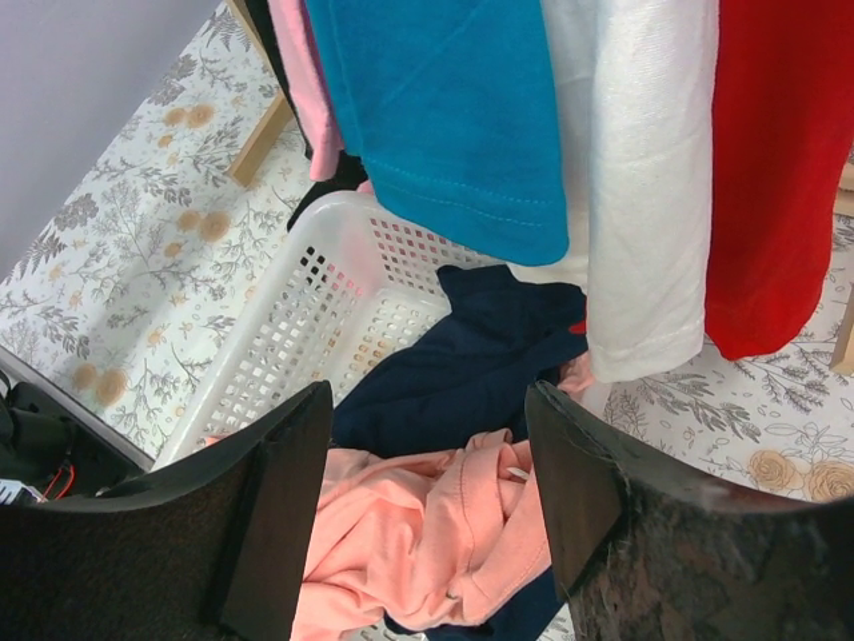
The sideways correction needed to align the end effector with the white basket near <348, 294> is 7 cm left.
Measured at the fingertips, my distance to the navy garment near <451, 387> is 26 cm.
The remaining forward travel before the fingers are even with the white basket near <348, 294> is 24 cm.
